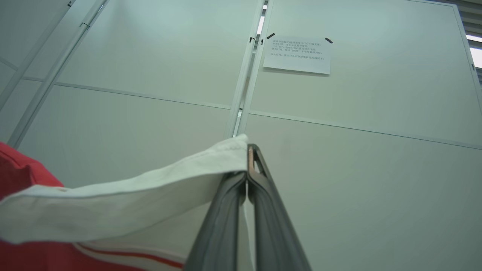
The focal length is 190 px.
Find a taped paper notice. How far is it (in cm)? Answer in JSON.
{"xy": [297, 55], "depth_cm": 87.5}
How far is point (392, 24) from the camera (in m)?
0.90
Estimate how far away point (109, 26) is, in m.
0.99
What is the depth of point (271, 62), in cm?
87.0
